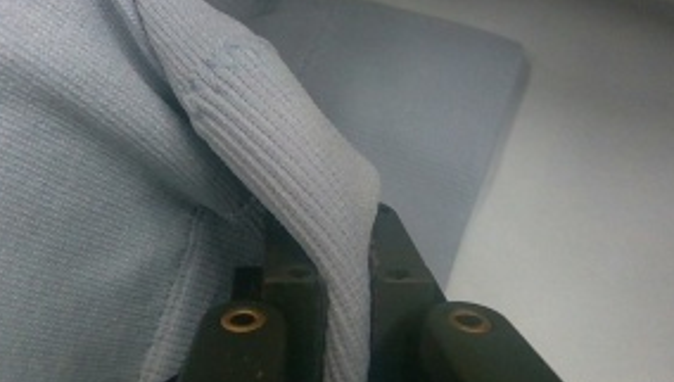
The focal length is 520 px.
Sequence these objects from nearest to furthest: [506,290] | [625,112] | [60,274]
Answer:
[60,274] < [506,290] < [625,112]

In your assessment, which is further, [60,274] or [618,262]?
[618,262]

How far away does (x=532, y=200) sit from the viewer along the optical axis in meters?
0.150

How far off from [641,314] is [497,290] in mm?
36

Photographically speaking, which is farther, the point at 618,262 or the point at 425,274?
the point at 618,262

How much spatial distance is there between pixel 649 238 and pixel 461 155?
0.054 metres

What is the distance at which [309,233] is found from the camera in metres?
0.085

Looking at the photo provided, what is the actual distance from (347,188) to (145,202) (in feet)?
0.165

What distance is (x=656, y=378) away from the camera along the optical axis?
133mm

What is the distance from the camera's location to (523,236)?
0.480 ft

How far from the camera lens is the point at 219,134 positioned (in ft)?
0.286

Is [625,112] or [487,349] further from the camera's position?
[625,112]

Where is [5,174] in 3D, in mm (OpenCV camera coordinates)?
(-70, -4, 101)

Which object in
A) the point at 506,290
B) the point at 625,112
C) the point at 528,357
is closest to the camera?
the point at 528,357

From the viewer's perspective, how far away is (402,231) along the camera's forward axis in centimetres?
9.9

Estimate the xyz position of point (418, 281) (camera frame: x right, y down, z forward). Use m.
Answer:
(0.013, 0.014, 0.083)

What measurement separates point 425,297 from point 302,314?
0.064 feet

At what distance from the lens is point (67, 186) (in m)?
0.106

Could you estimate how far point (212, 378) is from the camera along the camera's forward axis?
0.196ft

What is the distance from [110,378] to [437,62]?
0.124 m

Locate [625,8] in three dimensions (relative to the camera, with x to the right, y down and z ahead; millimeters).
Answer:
(90, -57, 177)

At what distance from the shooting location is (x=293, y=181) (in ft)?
0.284

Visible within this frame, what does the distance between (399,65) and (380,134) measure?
0.079 feet
